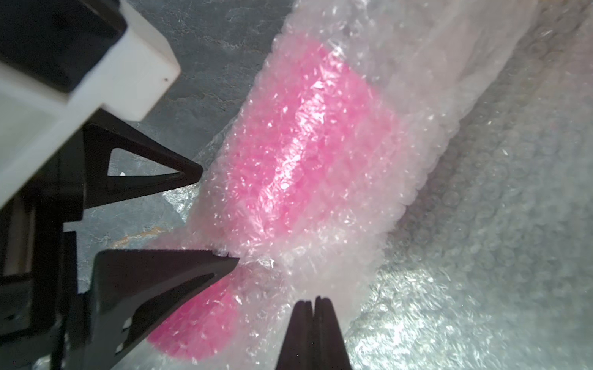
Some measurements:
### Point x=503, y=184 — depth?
0.153 m

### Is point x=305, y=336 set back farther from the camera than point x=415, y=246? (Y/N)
N

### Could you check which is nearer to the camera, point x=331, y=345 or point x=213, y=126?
point x=331, y=345

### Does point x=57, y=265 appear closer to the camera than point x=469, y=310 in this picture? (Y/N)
Y

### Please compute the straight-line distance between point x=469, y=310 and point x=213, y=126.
0.229 m

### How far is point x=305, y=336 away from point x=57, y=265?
0.110 m

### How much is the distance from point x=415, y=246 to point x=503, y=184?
0.066 m

